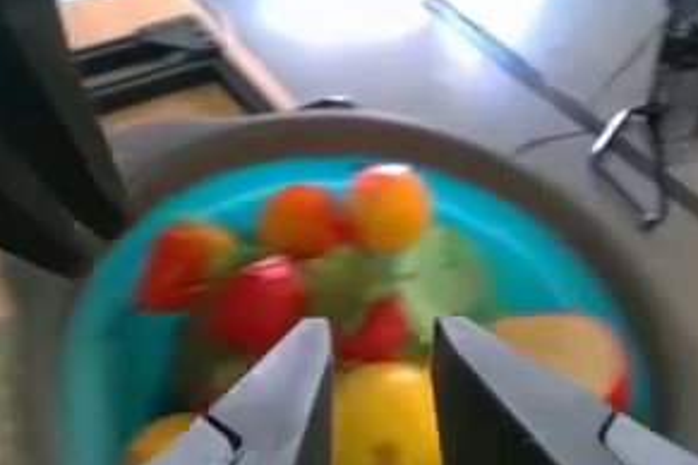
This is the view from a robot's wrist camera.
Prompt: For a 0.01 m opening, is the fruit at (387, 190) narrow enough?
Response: no

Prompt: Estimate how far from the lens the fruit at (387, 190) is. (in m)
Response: about 0.264 m

